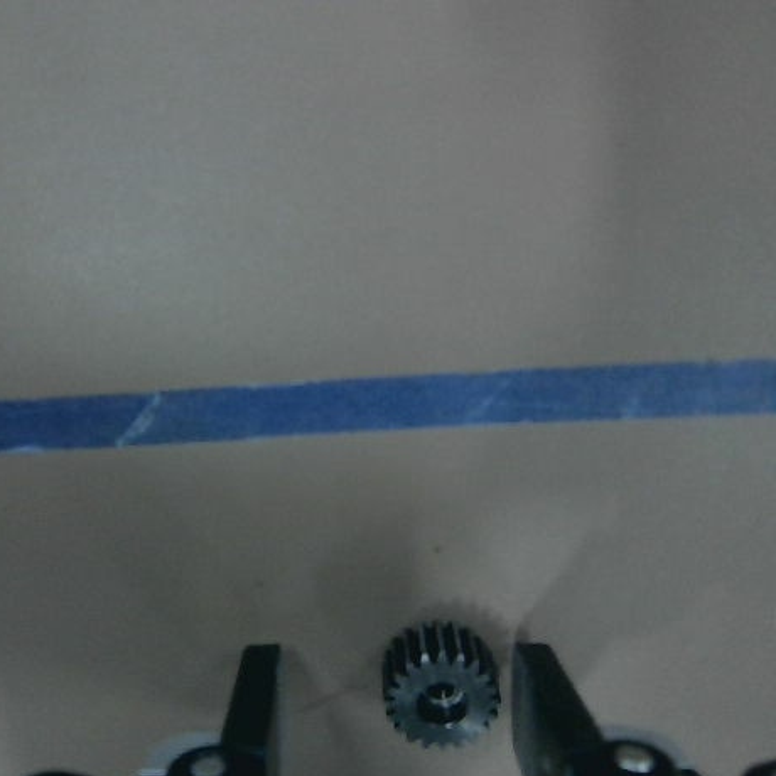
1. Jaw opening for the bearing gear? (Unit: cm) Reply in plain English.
Something like 2.2 centimetres.
